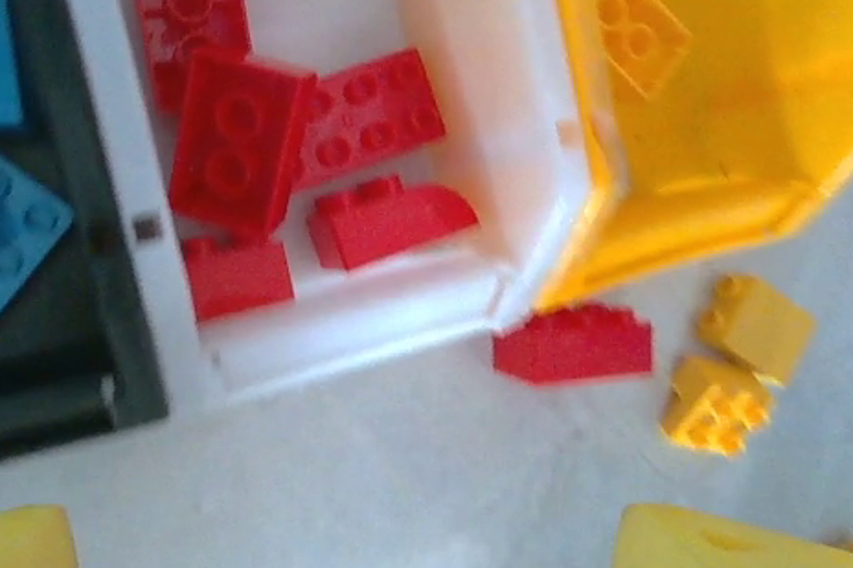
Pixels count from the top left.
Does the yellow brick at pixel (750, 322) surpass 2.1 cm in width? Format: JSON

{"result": true}

